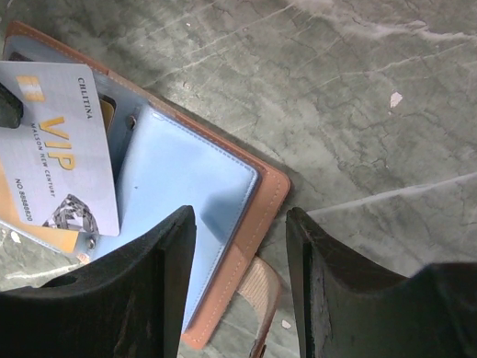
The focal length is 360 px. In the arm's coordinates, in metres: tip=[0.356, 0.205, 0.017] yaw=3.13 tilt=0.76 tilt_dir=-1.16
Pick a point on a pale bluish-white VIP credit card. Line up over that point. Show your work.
Pale bluish-white VIP credit card: at (54, 157)
Where the gripper would land: (246, 210)
Error right in the image ≈ -0.086 m
Error up in the image ≈ 0.018 m
Image right, in the arm's axes = (cos(yaw), sin(yaw)) = (cos(3.13), sin(3.13)) = (-1.000, 0.012)
Image up, in the arm's axes = (-sin(yaw), cos(yaw)) = (-0.012, -1.000)
Move = error right * image right + error up * image up = -0.086 * (-1.000, 0.012) + 0.018 * (-0.012, -1.000) = (0.086, -0.019) m
Target = tip + move = (0.356, 0.205) + (0.086, -0.019) = (0.442, 0.186) m
Length of the move = sqrt(0.086^2 + (-0.019)^2) = 0.088 m
Lined up to begin with (within 0.02 m)? 0.088 >= 0.02, so no
